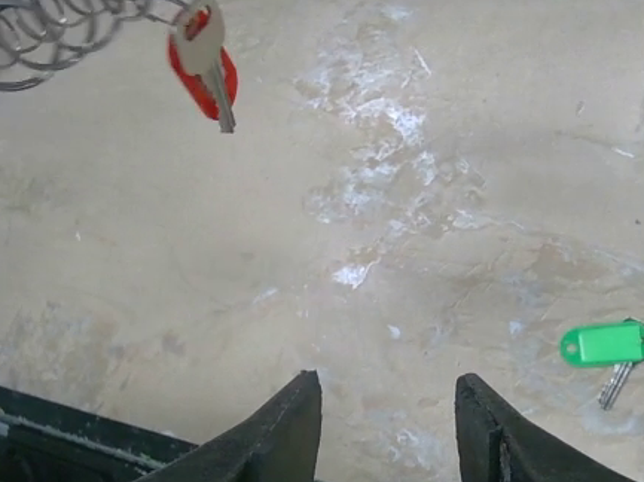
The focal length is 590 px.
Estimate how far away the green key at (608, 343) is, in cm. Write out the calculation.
True size ≈ 2.3 cm
Opposite edges: (606, 324), (611, 365)
Size in pixels = √((611 − 606)² + (365 − 324)²) = 41 px
Depth = focal length × true size / size in pixels = 590 × 2.3 / 41 = 33.1 cm
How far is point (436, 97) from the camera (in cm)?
36.2
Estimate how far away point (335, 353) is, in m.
0.39
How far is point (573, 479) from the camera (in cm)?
8.1
